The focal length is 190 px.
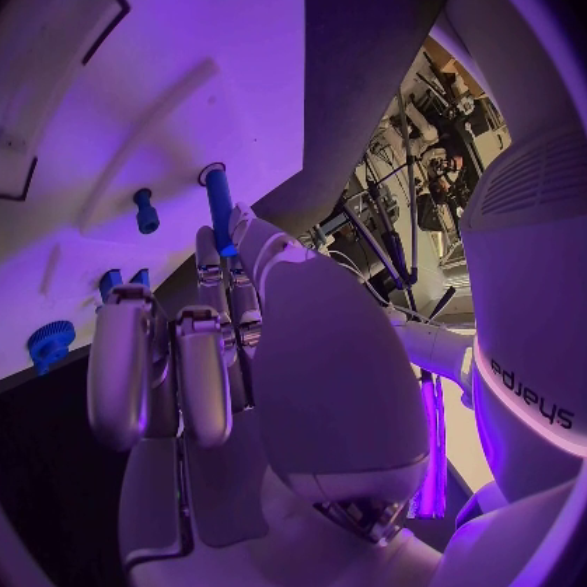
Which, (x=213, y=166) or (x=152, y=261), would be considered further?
(x=152, y=261)

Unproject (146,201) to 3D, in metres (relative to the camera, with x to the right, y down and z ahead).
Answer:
(-0.086, -0.045, 0.086)

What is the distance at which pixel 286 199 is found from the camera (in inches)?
11.20

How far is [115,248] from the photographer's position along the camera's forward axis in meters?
0.10

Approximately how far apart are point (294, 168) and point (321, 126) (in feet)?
0.18

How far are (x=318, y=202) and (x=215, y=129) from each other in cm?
34.9

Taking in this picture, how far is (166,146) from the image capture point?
73 mm

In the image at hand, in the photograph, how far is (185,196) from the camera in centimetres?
12.0

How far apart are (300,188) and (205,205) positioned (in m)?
0.17

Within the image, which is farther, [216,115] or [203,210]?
[203,210]

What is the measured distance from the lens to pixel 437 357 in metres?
0.36

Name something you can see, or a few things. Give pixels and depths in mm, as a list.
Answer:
- blue peg (217, 212): 113 mm

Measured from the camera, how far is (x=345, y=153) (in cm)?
24.8

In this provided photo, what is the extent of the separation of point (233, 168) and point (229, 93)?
0.06m

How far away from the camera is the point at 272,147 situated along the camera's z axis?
0.470 ft

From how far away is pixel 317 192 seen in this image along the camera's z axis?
1.128 ft

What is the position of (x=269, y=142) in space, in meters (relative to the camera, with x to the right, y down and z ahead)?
(-0.018, -0.099, 0.134)

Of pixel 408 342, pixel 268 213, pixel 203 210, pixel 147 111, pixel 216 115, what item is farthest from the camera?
pixel 408 342
